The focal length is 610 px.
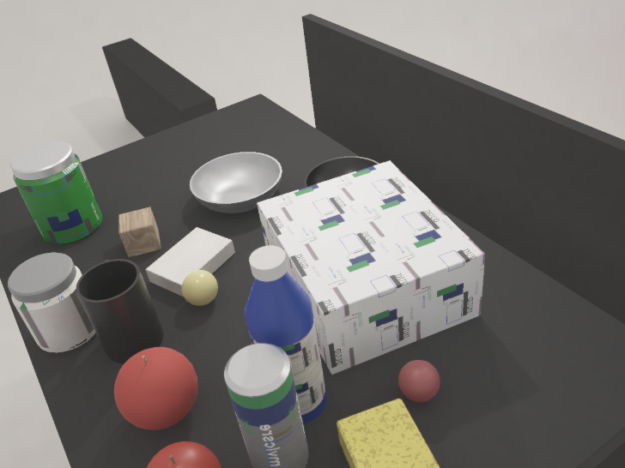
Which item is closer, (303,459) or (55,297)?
(303,459)

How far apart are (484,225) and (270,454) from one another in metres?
0.585

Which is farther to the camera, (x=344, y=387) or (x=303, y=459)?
(x=344, y=387)

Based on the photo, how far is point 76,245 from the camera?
86.6 cm

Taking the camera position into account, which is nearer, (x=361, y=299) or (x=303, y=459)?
(x=303, y=459)

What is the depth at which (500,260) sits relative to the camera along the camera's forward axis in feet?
2.440

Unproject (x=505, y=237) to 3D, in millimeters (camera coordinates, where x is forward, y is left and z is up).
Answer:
(941, -297, -6)

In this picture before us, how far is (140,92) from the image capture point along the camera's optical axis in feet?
7.236

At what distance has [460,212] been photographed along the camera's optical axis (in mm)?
1009

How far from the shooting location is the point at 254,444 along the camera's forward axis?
0.512 metres

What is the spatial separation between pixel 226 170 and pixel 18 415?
919 mm

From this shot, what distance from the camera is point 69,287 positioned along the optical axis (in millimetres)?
672

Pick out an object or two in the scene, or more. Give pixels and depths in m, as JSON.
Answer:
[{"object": "bottle", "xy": [286, 325], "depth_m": 0.512}, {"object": "ball", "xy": [419, 381], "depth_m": 0.575}, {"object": "bowl", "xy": [236, 182], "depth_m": 0.938}]

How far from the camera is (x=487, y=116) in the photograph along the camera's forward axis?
33.87 inches

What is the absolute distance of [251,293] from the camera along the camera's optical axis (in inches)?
20.38

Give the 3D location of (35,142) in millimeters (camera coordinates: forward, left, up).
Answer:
(2550, 1151, 380)

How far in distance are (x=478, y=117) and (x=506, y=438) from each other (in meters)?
0.481

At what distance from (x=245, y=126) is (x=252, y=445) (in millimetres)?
687
